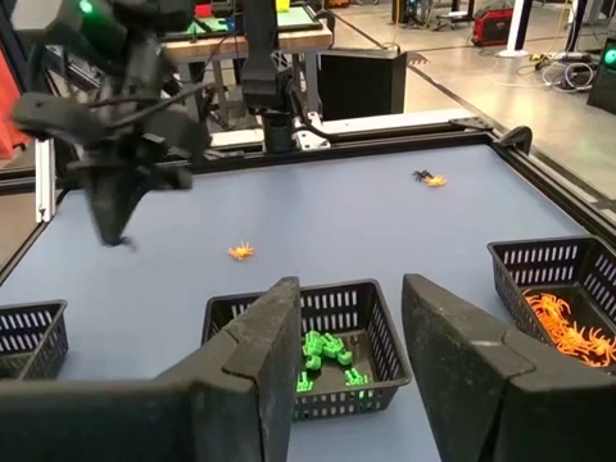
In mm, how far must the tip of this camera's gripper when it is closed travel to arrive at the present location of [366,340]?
296

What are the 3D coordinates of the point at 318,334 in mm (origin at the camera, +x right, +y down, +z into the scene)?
(10, 96, 389)

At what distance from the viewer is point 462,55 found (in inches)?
180.79

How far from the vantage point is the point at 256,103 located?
65.9 centimetres

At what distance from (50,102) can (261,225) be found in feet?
0.99

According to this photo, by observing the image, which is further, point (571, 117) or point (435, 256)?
point (571, 117)

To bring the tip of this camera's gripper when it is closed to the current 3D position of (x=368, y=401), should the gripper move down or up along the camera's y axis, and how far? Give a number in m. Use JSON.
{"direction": "down", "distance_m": 0.113}

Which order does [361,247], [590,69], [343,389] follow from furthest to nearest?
1. [590,69]
2. [361,247]
3. [343,389]

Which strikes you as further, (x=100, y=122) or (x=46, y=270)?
(x=46, y=270)

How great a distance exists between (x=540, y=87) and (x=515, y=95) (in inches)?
12.75

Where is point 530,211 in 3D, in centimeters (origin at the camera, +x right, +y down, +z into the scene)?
(29.9, -2.7, 55.6)

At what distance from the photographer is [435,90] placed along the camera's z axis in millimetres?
3593

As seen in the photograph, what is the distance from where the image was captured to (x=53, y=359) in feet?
1.22

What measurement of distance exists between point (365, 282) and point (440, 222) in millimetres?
216

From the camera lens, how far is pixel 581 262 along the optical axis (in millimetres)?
417

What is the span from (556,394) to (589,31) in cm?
542.8

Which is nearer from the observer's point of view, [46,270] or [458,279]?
[458,279]

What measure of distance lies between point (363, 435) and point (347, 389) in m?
0.04

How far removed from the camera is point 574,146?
2619 mm

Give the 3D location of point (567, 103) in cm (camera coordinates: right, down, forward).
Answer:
(205.7, -101.0, 326.1)

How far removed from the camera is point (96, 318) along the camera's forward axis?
0.44 m

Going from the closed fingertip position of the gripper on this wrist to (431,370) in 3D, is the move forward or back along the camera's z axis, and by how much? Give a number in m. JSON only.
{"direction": "back", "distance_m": 0.024}

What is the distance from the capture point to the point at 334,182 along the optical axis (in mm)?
658

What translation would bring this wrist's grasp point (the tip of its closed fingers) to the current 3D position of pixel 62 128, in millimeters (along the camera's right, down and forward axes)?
(-198, -96, 206)

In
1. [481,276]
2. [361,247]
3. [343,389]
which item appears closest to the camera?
[343,389]

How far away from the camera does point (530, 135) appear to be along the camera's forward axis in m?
0.70

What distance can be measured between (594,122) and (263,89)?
10.352 ft
